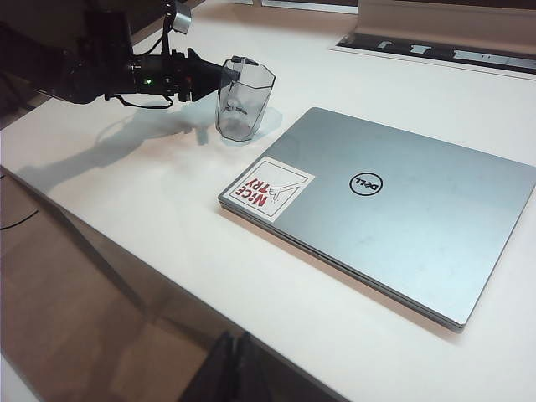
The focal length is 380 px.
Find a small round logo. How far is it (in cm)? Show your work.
Location: (367, 183)
Opposite edges: (349, 184), (382, 184)
Apparent span = 382 − 349 = 33 px
True span ≈ 3.9 cm
Distance from the camera = focal length × true span / apparent span = 380 × 3.9 / 33 = 44.9 cm
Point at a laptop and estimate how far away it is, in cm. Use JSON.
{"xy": [414, 213], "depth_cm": 43.1}
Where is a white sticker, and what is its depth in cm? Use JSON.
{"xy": [272, 183], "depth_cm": 50.9}
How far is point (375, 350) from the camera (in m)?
0.36
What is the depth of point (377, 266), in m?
0.40
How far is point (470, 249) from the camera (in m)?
0.39
